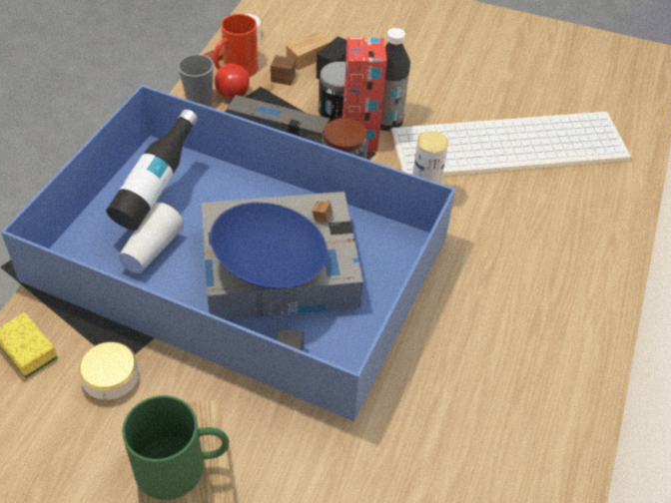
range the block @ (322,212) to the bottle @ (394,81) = 34 centimetres
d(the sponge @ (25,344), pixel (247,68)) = 75 centimetres
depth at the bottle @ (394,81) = 162 centimetres
